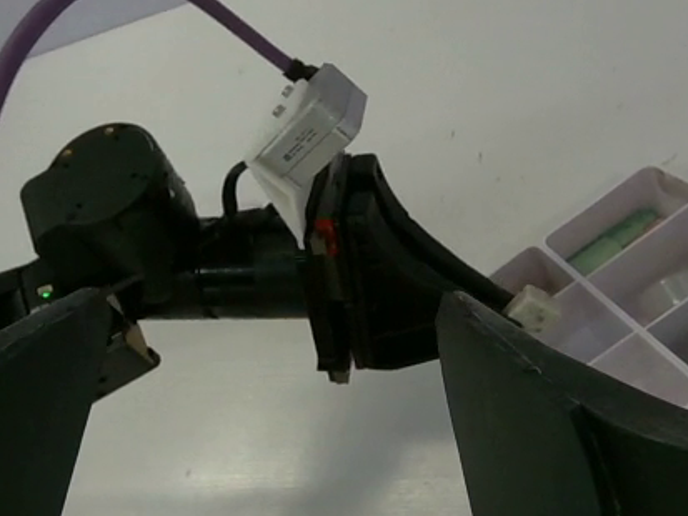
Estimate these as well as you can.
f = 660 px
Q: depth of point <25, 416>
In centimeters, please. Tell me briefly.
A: Depth: 10.5 cm.
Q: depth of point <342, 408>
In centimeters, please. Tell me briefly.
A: Depth: 54.5 cm.
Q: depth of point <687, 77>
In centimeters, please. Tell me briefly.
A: Depth: 54.9 cm.
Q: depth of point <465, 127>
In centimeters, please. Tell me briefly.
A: Depth: 60.5 cm.
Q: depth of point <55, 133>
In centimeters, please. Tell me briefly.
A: Depth: 81.9 cm.
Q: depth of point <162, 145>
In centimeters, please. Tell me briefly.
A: Depth: 73.8 cm.
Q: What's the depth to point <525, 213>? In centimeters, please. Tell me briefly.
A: Its depth is about 55.3 cm.
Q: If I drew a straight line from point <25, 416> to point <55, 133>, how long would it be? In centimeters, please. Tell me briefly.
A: 80.6 cm
